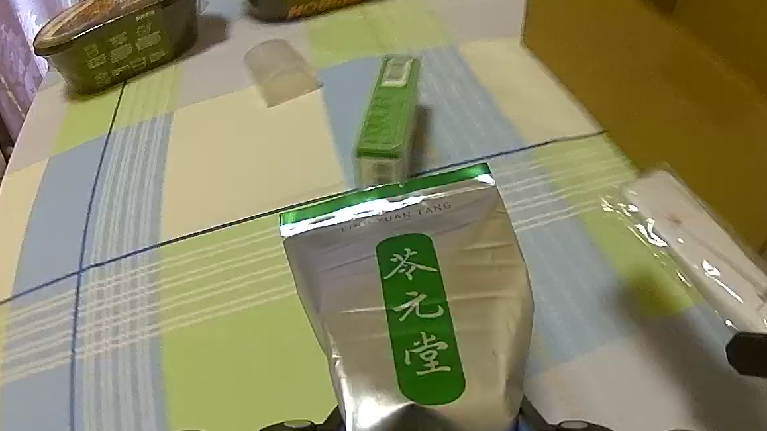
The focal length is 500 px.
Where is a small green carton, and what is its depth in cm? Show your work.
Position in the image: (383, 143)
Edges: (363, 118), (415, 125)
Span in pixels = sqrt((415 - 363)^2 + (125 - 118)^2) = 52 px
Real span ≈ 3.4 cm
Distance from the camera = focal length * real span / span in pixels = 500 * 3.4 / 52 = 32.7 cm
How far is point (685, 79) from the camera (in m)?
0.271
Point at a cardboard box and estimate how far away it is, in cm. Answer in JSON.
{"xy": [700, 74], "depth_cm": 25.7}
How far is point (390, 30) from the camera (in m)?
0.482
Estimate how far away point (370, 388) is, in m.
0.122
